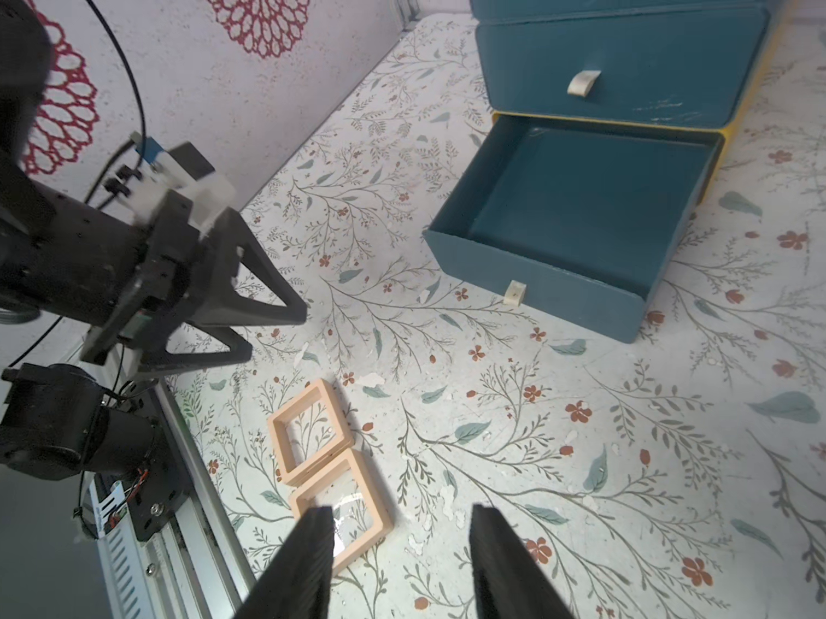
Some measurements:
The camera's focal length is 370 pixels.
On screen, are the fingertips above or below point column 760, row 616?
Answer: Above.
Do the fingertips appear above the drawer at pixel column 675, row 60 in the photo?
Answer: Nope.
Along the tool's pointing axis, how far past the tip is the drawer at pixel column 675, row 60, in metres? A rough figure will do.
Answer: 0.22 m.
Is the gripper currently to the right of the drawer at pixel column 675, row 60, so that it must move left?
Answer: Nope.
